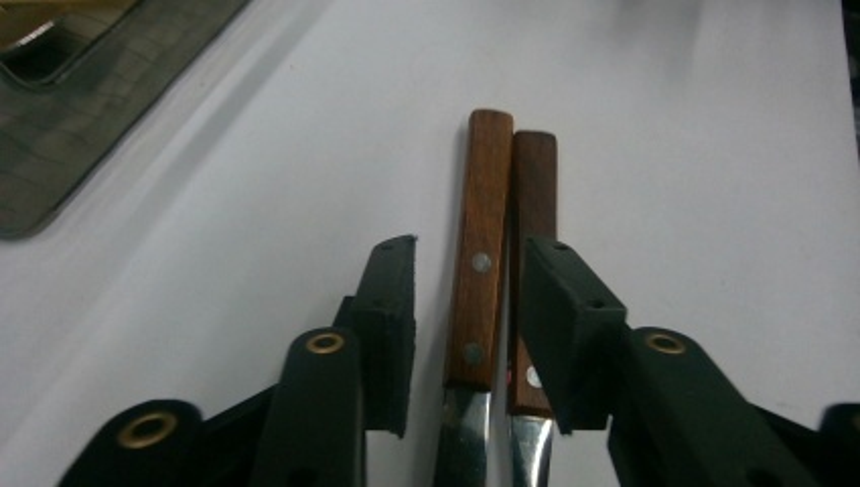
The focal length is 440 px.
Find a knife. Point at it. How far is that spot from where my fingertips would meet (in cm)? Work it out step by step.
Where the fingertips would meet: at (467, 272), depth ≈ 11.4 cm
Knife: at (475, 301), depth ≈ 12.9 cm
Forward = object depth − fingertip depth = 12.9 − 11.4 = 1.5 cm
Right of the fingertips ≈ 0.4 cm
Down from the fingertips ≈ 1.0 cm
Total distance = √(forward² + right² + down²) = √(1.5² + 0.4² + 1.0²) = 1.8 cm
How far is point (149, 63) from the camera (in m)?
0.15
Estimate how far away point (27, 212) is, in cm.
13.1
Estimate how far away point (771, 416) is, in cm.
6.1
